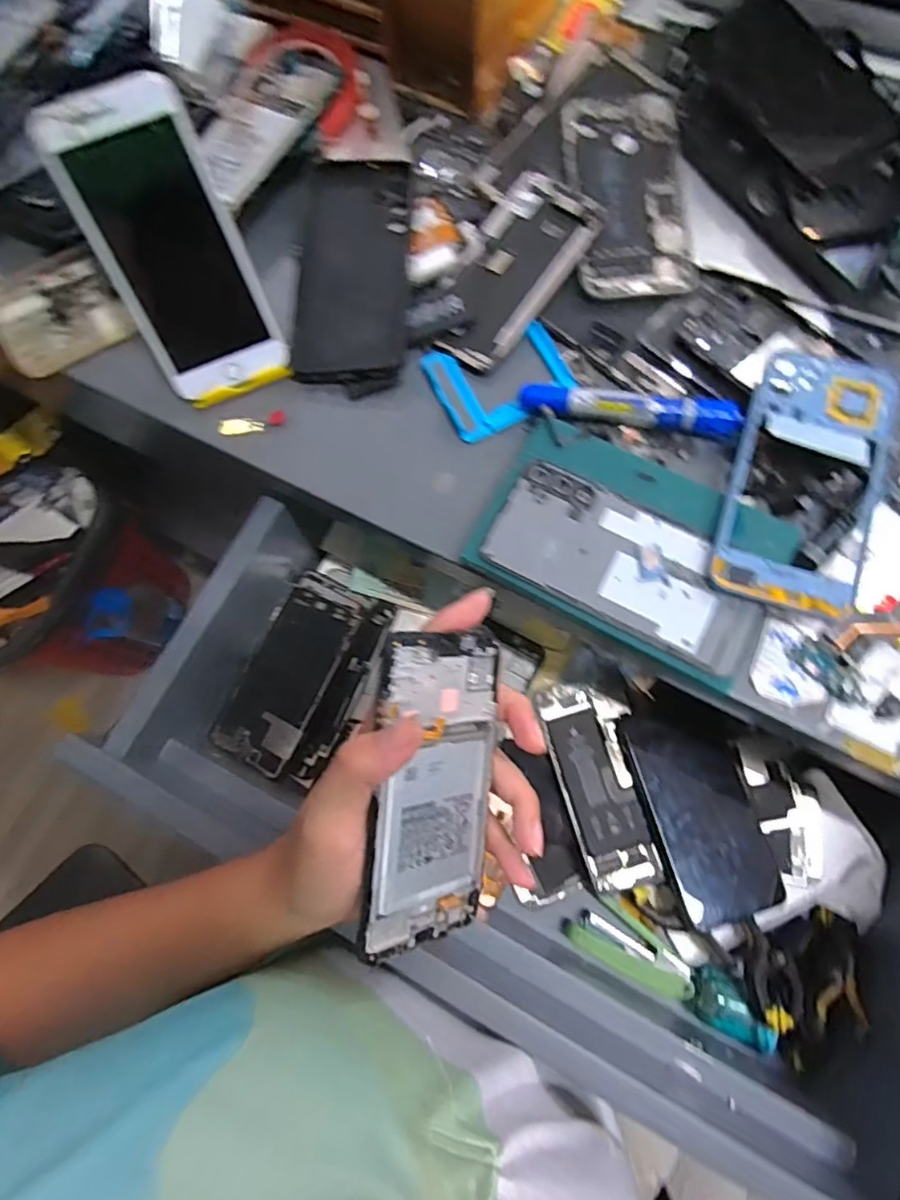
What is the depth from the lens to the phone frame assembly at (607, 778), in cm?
46.1
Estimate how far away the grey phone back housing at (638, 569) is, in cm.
34.6
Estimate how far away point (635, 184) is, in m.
0.401
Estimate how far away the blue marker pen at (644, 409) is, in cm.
37.1
